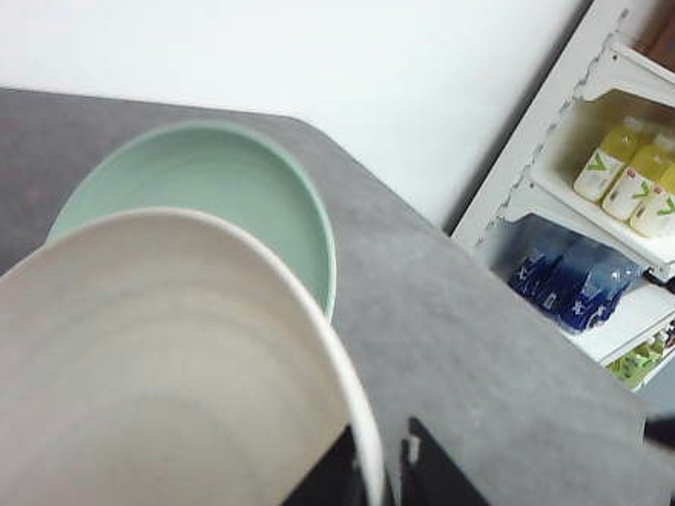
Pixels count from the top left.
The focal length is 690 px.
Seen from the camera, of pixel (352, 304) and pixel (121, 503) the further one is pixel (352, 304).
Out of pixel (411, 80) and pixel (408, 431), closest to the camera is pixel (408, 431).
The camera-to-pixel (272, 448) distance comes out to 15.4 centimetres.
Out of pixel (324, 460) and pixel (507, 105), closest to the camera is pixel (324, 460).
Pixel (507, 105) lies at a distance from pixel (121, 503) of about 136.7 centimetres.
